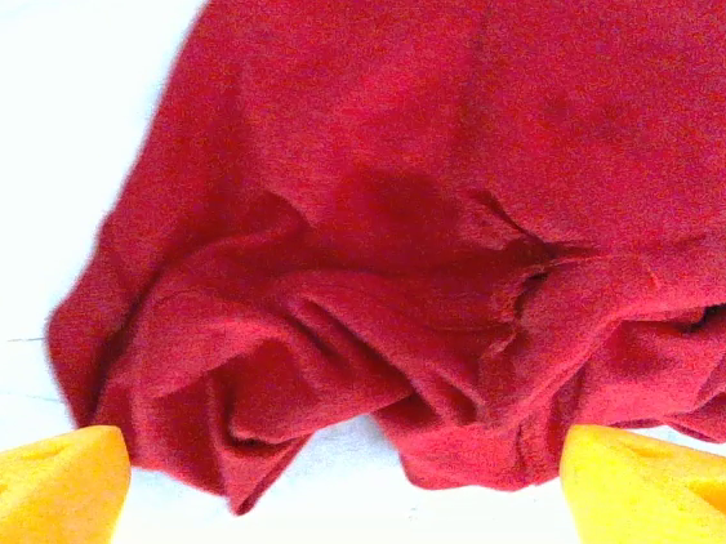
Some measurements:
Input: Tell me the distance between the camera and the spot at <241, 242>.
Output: About 15.0 centimeters.
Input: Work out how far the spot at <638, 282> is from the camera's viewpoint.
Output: Looks like 11.3 centimeters.
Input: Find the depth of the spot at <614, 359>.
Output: Looks like 14.1 centimeters.
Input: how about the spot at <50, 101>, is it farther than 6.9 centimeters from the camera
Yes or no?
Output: Yes.
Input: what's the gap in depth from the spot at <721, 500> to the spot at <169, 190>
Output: 8.4 centimeters more distance.
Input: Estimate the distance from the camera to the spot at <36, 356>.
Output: The depth is 16.1 centimeters.
